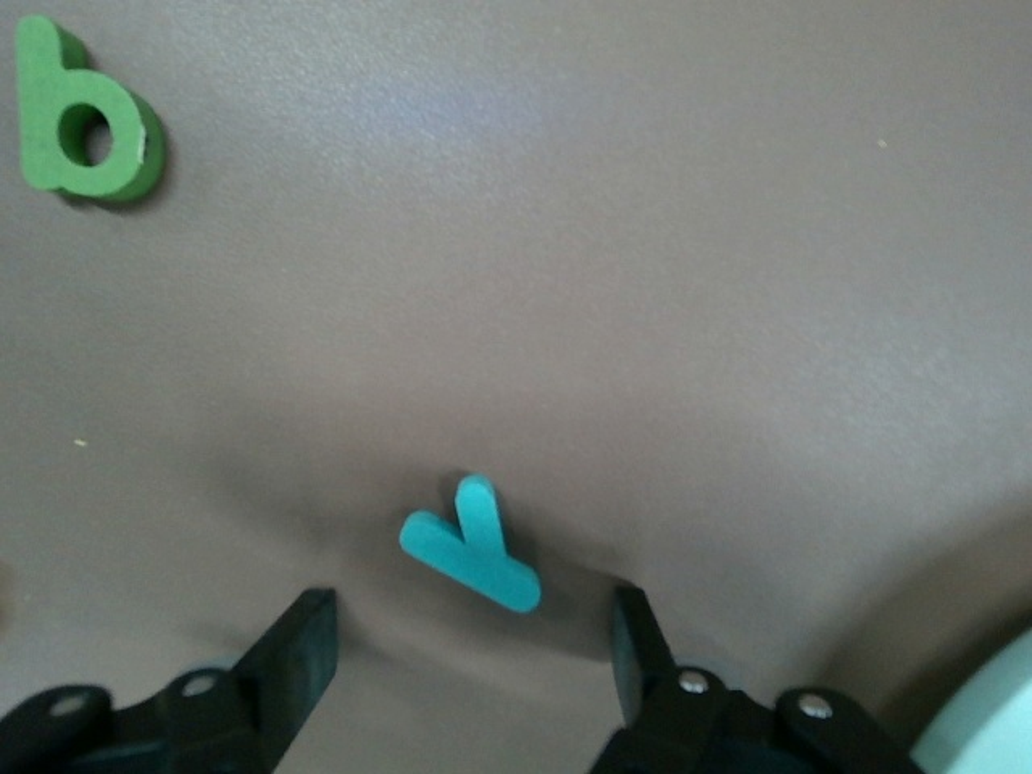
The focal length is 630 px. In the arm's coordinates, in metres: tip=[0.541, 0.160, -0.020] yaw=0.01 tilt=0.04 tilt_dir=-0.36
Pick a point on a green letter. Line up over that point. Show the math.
Green letter: at (62, 95)
Spot straight below the gripper: (478, 616)
Error right in the image ≈ -0.079 m
Error up in the image ≈ 0.123 m
Image right, in the arm's axes = (cos(yaw), sin(yaw)) = (cos(0.01), sin(0.01)) = (1.000, 0.010)
Image up, in the arm's axes = (-sin(yaw), cos(yaw)) = (-0.010, 1.000)
Move = error right × image right + error up × image up = -0.079 × (1.000, 0.010) + 0.123 × (-0.010, 1.000) = (-0.080, 0.122) m
New position = tip + move = (0.541, 0.160) + (-0.080, 0.122) = (0.461, 0.282) m
Length of the move = √((-0.080)² + 0.122²) = 0.146 m
Lined up before the move (within 0.02 m)? 0.146 ≥ 0.02, so no
